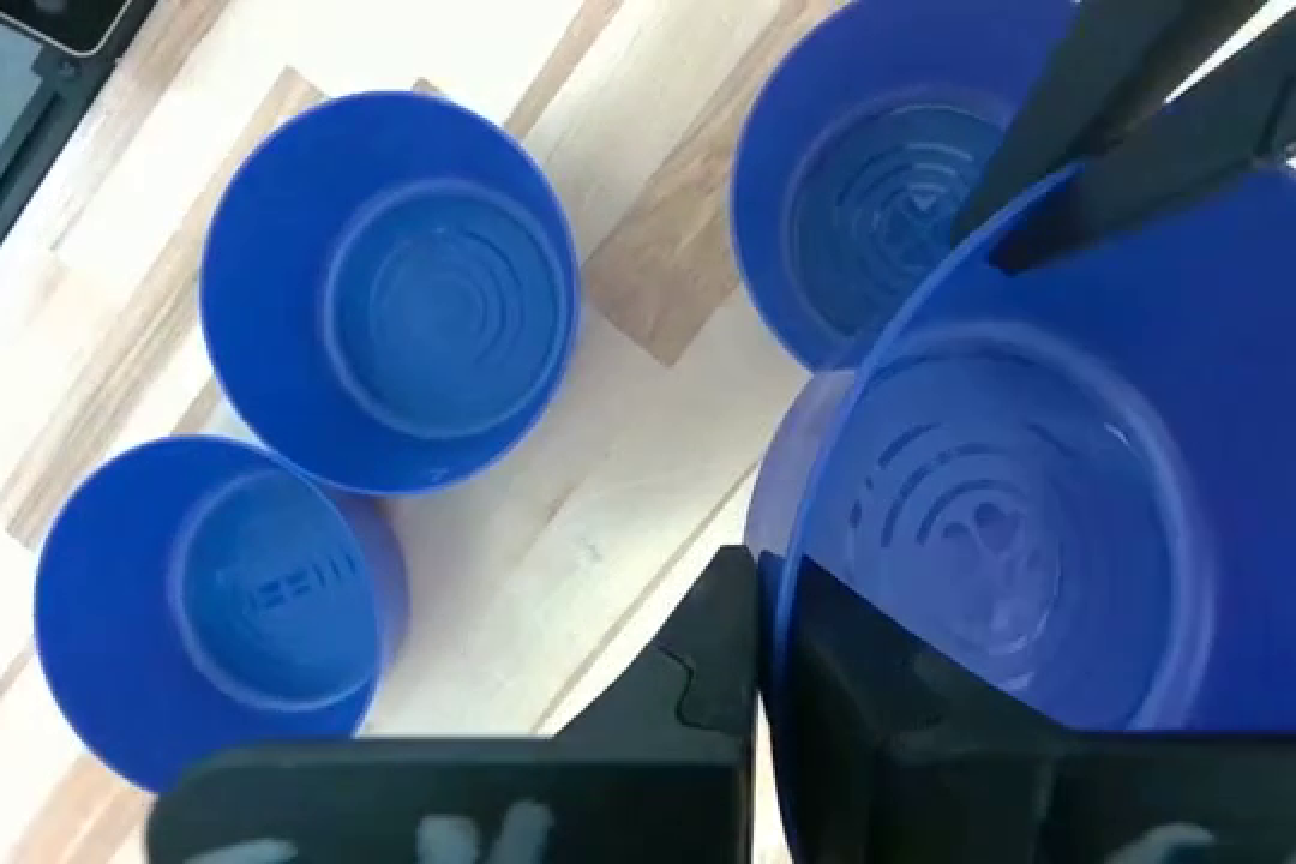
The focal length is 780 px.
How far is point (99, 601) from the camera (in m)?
0.26
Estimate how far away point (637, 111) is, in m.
0.27
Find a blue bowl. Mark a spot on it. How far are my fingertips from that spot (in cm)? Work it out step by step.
Where the fingertips would meet: at (760, 569), depth ≈ 10.9 cm
Blue bowl: at (390, 301), depth ≈ 27.5 cm
Forward = object depth - fingertip depth = 27.5 - 10.9 = 16.6 cm
Right of the fingertips ≈ -11.5 cm
Down from the fingertips ≈ -6.7 cm
Total distance = √(forward² + right² + down²) = √(16.6² + (-11.5)² + (-6.7)²) = 21.3 cm
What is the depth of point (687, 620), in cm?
8.1
